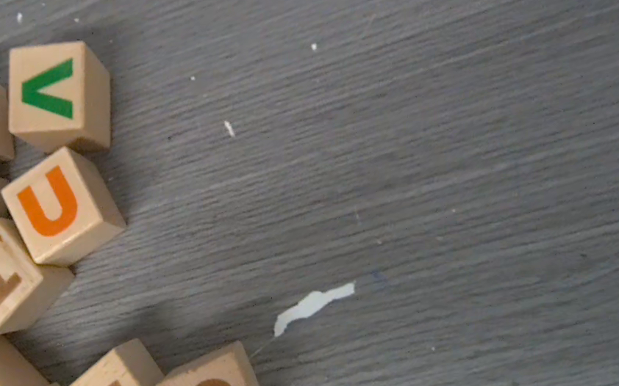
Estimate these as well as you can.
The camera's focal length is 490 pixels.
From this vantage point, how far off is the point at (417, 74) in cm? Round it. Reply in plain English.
Relative to the camera, the point at (417, 74) sits at a depth of 20 cm.
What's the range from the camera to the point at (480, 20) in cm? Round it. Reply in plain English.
The distance between the camera and the point at (480, 20) comes out to 20 cm.
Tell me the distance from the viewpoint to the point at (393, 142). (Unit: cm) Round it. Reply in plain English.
Judging by eye, the point at (393, 142) is 19 cm from the camera.
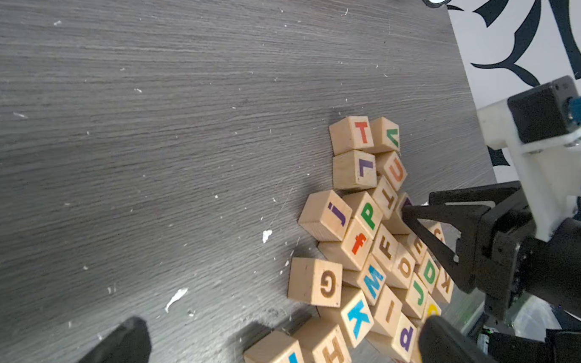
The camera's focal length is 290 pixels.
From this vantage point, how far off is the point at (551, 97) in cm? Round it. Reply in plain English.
Relative to the camera, the point at (551, 97) sits at a depth of 17 cm.
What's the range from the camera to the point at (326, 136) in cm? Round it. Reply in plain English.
The distance between the camera and the point at (326, 136) comes out to 29 cm.
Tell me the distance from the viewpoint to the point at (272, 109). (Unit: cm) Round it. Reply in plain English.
Judging by eye, the point at (272, 109) is 25 cm from the camera.
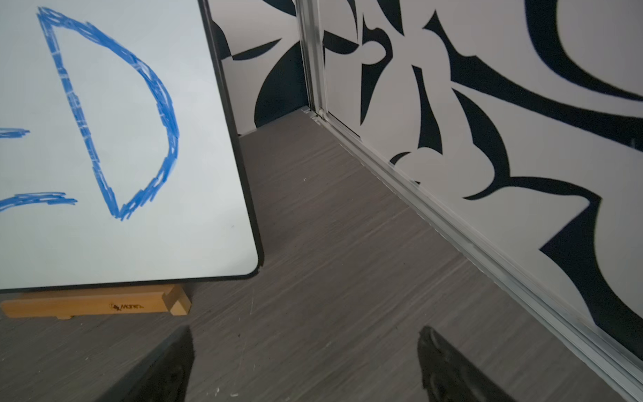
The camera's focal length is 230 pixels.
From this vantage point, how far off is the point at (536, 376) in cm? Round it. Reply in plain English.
Relative to the camera, the point at (536, 376) sits at a depth of 21 cm.
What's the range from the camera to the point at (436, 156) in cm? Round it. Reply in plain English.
The distance between the camera and the point at (436, 156) comes out to 36 cm.
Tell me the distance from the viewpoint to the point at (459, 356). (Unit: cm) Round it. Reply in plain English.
Judging by eye, the point at (459, 356) is 8 cm from the camera.
